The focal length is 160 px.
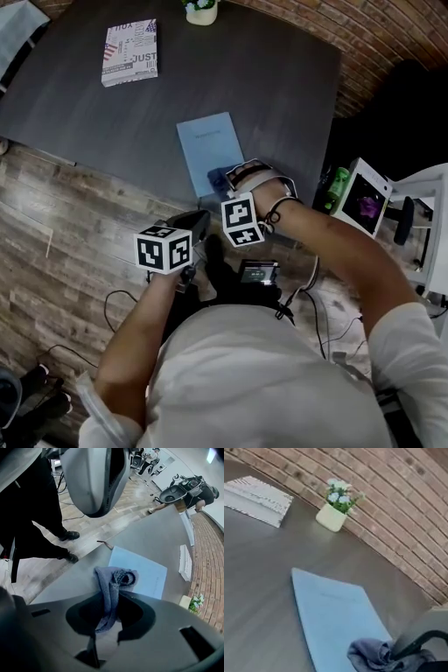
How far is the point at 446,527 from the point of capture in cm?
74.6

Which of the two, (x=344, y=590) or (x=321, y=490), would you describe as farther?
(x=321, y=490)

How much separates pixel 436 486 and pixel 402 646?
840 millimetres

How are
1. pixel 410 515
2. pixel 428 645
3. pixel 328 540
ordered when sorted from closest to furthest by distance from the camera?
pixel 428 645, pixel 328 540, pixel 410 515

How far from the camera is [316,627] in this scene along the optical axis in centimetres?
20.6

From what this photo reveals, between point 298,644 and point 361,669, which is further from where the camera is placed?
point 298,644

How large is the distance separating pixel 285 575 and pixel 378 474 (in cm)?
71.5

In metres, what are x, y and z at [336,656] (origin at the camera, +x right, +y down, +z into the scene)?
(-0.007, 0.109, 0.177)

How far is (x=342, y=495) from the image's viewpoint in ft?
2.15

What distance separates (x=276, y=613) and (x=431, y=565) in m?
0.83

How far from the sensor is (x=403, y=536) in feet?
2.69

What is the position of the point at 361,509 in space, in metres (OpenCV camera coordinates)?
(0.111, -0.247, 0.851)

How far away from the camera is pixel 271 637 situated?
174 mm

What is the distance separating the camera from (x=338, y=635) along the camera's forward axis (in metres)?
0.21

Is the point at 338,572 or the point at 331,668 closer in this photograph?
the point at 331,668

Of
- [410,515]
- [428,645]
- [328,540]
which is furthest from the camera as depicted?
[410,515]

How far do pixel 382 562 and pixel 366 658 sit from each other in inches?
25.14

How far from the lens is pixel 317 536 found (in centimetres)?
54.0

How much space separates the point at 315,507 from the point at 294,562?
620 mm

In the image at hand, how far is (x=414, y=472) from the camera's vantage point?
2.456 ft

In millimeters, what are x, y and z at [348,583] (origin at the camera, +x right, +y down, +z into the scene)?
(26, 50, 383)

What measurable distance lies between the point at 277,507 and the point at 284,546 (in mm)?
132

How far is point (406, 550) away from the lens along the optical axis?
0.82m
